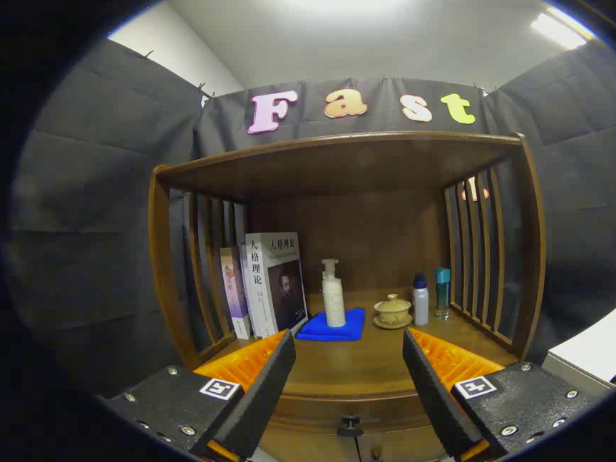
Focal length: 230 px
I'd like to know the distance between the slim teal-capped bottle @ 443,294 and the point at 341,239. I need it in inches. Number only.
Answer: 11.7
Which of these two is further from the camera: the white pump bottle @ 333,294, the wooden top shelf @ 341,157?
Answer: white pump bottle
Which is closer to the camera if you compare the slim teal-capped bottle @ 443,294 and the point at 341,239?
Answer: slim teal-capped bottle @ 443,294
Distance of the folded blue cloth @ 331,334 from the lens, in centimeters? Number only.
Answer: 44.1
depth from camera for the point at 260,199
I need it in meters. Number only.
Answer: 0.589
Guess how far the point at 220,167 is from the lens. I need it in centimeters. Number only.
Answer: 30.8
